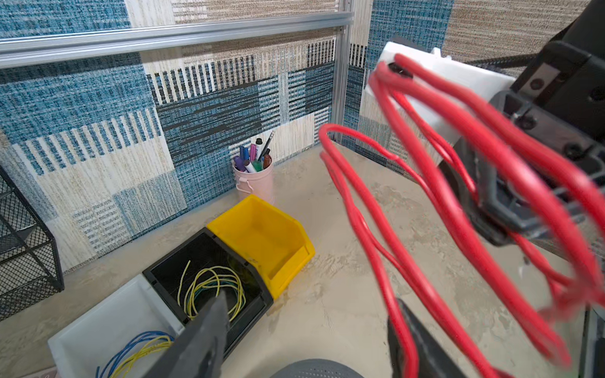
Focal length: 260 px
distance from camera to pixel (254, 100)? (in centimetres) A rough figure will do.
Around 68 cm.
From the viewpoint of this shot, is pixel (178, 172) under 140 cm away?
Yes.
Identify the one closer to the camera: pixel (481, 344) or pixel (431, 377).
Pixel (431, 377).
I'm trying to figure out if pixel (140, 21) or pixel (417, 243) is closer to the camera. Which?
Pixel (140, 21).
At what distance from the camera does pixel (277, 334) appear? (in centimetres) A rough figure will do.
Around 45 cm.
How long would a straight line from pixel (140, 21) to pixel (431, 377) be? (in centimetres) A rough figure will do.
Around 58 cm.
